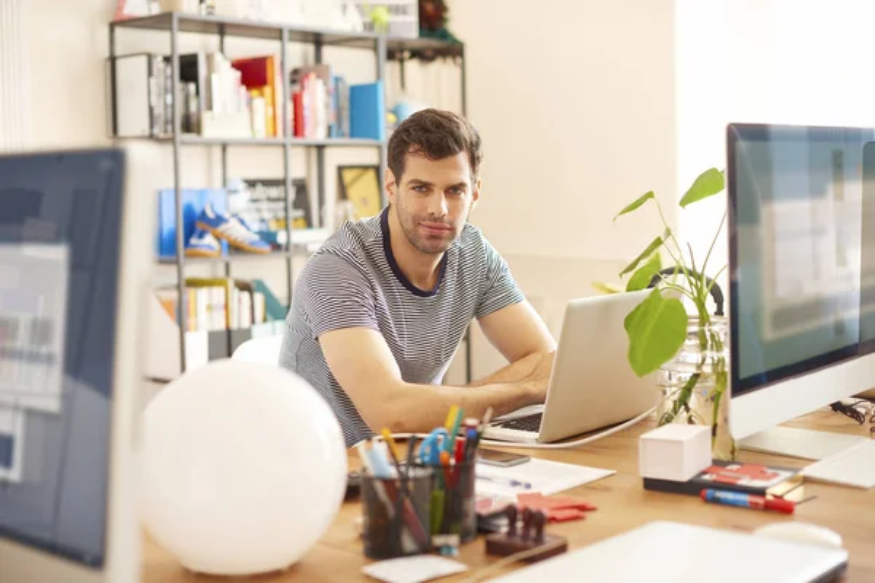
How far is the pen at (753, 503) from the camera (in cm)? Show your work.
Edges: (699, 494), (795, 507)
True size parallel to the image plane ≈ 12.2 cm
Size in pixels = √((795 − 699)² + (507 − 494)²) = 97 px
Focal length ≈ 1170 px
Distance = focal length × true size ÷ size in pixels = 1170 × 12.2 ÷ 97 = 147.2 cm
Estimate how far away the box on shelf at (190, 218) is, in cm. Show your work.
Edges: (171, 188), (171, 258)
True size parallel to the image plane ≈ 24.9 cm
Size in pixels = 258 − 188 = 70 px
Distance = focal length × true size ÷ size in pixels = 1170 × 24.9 ÷ 70 = 416.2 cm
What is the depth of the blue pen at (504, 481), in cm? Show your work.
Edges: (476, 478), (532, 486)
True size parallel to the image plane ≈ 7.7 cm
Size in pixels = √((532 − 476)² + (486 − 478)²) = 57 px
Distance = focal length × true size ÷ size in pixels = 1170 × 7.7 ÷ 57 = 158.1 cm
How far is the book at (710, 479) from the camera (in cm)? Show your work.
Edges: (642, 478), (794, 477)
True size parallel to the image plane ≈ 20.2 cm
Size in pixels = √((794 − 642)² + (478 − 477)²) = 152 px
Distance = focal length × true size ÷ size in pixels = 1170 × 20.2 ÷ 152 = 155.5 cm
